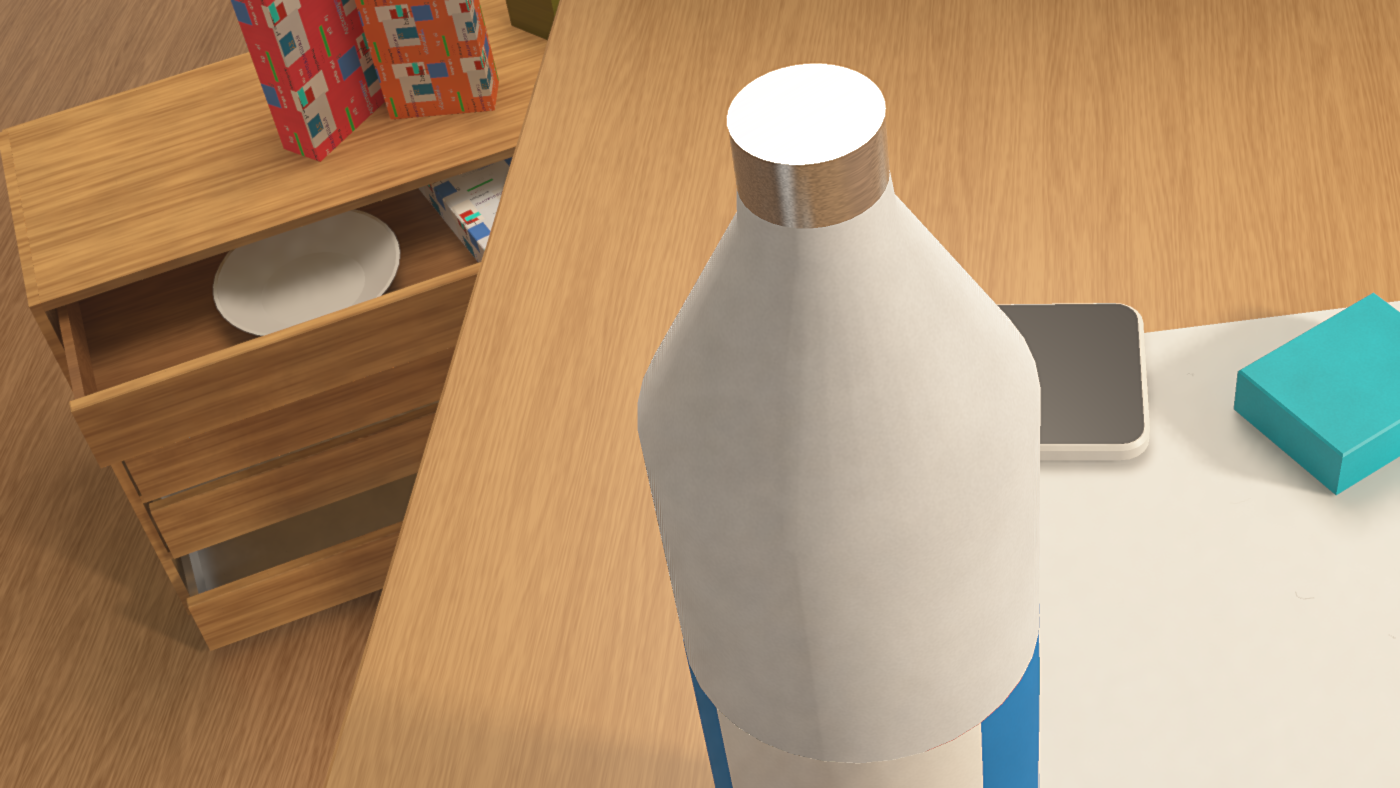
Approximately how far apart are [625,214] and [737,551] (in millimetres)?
443

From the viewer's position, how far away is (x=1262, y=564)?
2.188 feet

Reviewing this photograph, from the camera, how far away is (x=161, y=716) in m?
1.79

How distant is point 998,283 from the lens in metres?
0.78

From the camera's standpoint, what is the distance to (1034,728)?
19.39 inches

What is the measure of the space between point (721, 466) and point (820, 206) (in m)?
0.06

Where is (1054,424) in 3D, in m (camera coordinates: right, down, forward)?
(0.129, 0.011, 0.711)

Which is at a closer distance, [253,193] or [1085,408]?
[1085,408]

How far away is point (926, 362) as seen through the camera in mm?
389

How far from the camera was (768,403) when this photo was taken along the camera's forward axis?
39.0 cm

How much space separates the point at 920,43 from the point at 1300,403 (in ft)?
0.93

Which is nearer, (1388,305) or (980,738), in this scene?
(980,738)

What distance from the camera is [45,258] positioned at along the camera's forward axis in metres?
1.61

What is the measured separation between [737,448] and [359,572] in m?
1.47

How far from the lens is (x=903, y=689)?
0.43 meters

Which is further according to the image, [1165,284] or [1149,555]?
[1165,284]

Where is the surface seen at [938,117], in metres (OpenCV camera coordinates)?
(0.104, -0.121, 0.852)
